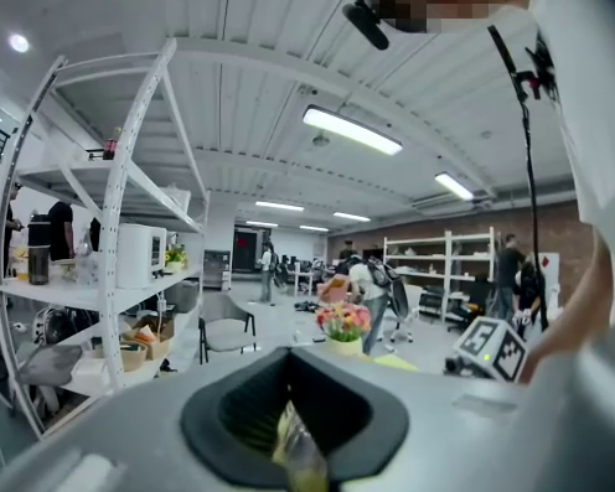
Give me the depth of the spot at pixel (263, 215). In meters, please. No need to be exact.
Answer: 5.10
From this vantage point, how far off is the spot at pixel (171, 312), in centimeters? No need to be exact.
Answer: 114
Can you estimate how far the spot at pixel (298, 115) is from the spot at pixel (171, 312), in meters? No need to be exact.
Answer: 2.50
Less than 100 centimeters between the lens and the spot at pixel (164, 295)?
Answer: no
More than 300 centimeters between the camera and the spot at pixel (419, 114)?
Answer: no
